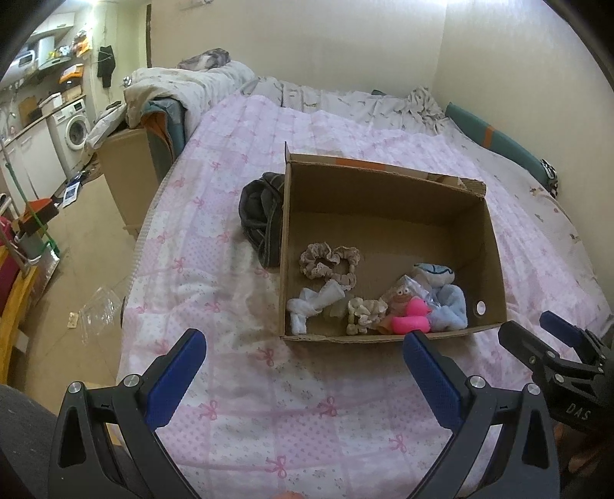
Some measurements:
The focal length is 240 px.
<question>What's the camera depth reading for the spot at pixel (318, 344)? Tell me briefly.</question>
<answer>The depth of the spot at pixel (318, 344) is 260 millimeters.</answer>
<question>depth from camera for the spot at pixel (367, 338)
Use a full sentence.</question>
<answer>Measured from the camera, the spot at pixel (367, 338) is 199 millimeters away.</answer>
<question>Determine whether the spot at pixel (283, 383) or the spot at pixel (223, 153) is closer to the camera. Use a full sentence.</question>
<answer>Of the spot at pixel (283, 383) and the spot at pixel (223, 153), nearest the camera position is the spot at pixel (283, 383).</answer>
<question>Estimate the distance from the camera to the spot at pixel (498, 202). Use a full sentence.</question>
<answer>The estimated depth of the spot at pixel (498, 202) from the camera is 556 millimeters.</answer>
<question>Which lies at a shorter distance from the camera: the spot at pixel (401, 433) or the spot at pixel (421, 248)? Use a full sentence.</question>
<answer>In this photo, of the spot at pixel (401, 433) and the spot at pixel (421, 248), the one closer to the camera is the spot at pixel (401, 433).</answer>
